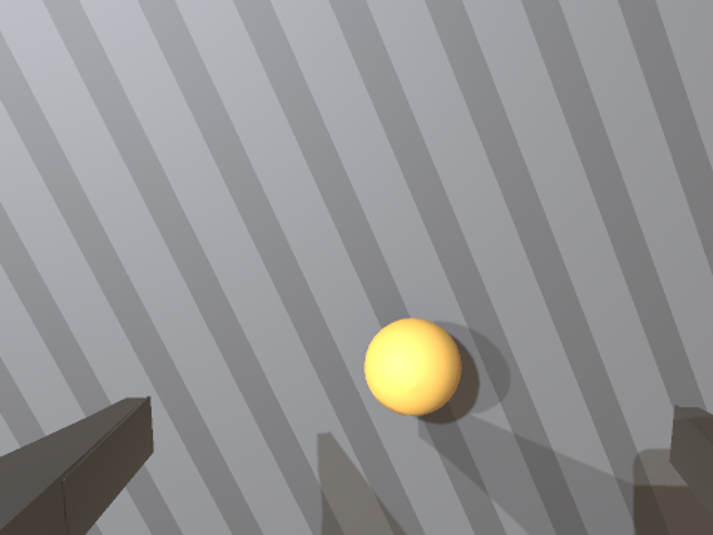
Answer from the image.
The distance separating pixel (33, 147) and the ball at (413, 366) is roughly 12.3 cm.
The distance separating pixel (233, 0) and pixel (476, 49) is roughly 6.7 cm.
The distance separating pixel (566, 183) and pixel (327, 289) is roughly 7.5 cm.
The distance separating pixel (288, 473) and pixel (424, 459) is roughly 4.2 cm.
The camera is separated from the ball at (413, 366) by 17.3 cm.
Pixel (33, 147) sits 19.5 cm from the camera.
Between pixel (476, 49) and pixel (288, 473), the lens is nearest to pixel (476, 49).
